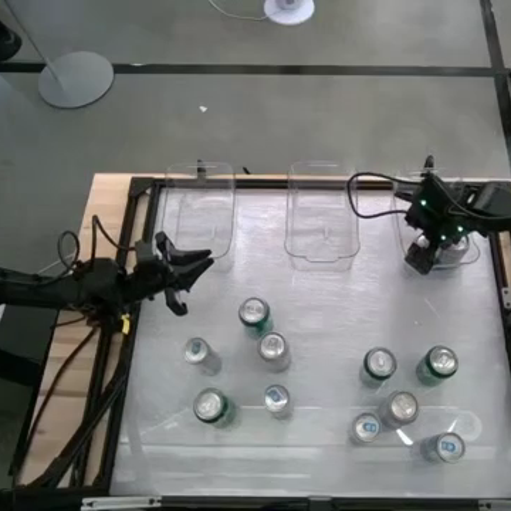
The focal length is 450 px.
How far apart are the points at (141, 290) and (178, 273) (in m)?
0.079
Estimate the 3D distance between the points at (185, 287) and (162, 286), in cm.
4.3
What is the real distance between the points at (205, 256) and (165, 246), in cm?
9.3
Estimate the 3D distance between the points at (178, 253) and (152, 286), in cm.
7.8
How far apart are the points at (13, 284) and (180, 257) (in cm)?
31.1
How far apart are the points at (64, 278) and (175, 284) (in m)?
0.220
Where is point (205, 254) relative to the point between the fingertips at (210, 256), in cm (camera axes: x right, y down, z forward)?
-1.2, -0.3, 0.3
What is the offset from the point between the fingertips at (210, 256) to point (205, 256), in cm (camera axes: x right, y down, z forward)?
-1.2, 0.0, 0.6
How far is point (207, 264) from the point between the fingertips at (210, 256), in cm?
1.8
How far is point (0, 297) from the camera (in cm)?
88.6
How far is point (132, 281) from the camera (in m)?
0.843
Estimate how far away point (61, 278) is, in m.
0.860
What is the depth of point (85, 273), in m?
0.780
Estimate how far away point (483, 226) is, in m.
0.773
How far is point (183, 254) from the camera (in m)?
0.873
